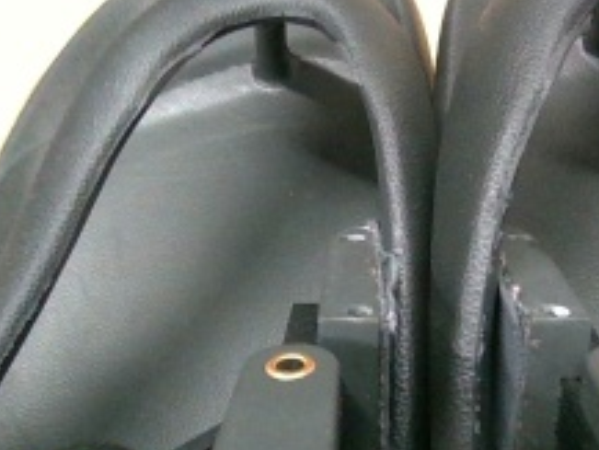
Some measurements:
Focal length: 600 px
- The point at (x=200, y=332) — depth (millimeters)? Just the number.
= 170
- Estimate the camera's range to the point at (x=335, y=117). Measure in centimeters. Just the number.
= 18.2
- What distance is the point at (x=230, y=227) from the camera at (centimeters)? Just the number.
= 17.9
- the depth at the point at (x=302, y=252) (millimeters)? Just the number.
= 168
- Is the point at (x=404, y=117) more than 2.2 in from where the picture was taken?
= yes
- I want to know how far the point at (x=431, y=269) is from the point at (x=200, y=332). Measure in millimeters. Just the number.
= 96
